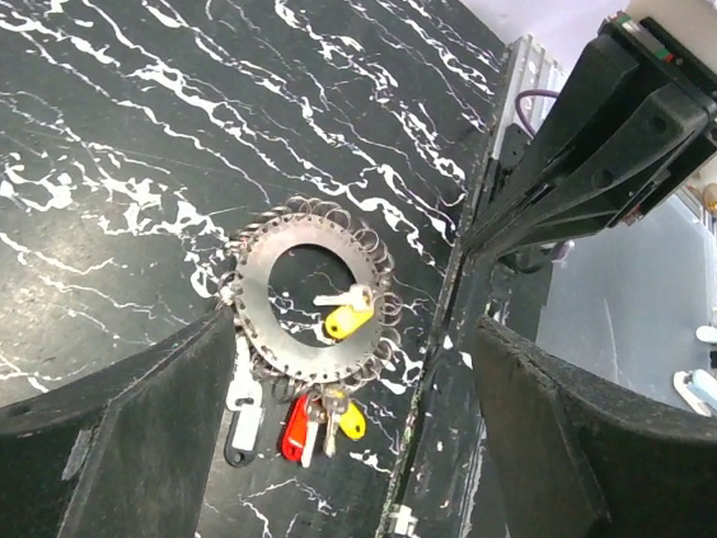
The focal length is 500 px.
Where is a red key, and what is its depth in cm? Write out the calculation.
Pixel: (293, 441)
Edge pixels: (289, 459), (302, 395)
Size in the image = √((302 − 289)² + (459 − 395)²) = 65 px
True size ≈ 4.5 cm
Depth = focal length × true size / size in the image = 500 × 4.5 / 65 = 34.6 cm
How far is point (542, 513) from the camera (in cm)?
8.9
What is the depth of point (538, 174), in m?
0.246
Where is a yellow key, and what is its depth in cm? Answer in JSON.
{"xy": [352, 421], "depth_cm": 39.1}
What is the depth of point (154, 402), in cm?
9.3
